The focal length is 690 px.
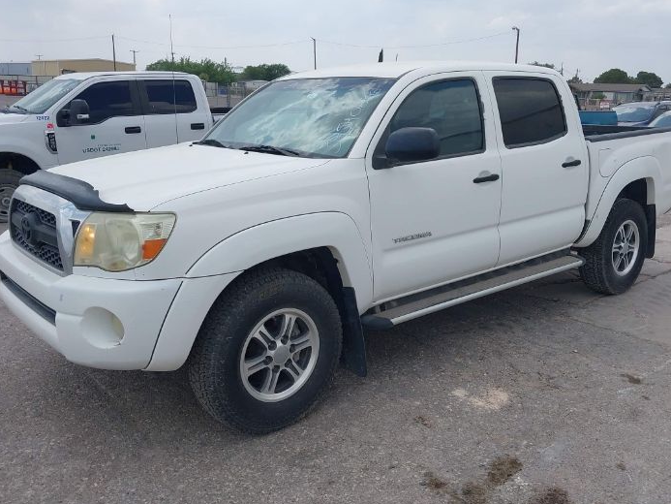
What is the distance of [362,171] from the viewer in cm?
379

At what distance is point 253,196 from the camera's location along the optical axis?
11.0ft

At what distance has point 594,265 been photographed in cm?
567

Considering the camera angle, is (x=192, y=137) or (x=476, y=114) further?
(x=192, y=137)

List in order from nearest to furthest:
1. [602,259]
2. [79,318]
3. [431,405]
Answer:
[79,318] → [431,405] → [602,259]

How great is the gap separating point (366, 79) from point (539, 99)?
1453mm

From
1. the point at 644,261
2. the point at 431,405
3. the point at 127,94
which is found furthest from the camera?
the point at 127,94

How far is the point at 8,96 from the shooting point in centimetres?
4425

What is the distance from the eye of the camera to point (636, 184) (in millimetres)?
5979

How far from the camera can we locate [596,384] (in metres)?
4.20

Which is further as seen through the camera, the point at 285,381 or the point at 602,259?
the point at 602,259

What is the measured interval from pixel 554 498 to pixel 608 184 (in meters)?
3.05

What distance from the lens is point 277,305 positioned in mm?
3459

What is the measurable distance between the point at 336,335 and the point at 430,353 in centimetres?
115

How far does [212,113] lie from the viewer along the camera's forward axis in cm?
1074

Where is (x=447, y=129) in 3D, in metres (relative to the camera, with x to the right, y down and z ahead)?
(0.70, -0.77, 4.33)

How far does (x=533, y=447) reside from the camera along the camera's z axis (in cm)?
348

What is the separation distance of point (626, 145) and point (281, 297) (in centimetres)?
357

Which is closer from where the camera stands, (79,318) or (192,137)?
(79,318)

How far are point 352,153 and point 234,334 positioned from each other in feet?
3.95

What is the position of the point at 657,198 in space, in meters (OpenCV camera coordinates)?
(2.82, -0.47, 6.02)

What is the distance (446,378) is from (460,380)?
8cm

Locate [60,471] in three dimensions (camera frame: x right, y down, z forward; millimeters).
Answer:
(-1280, 1021, 3260)
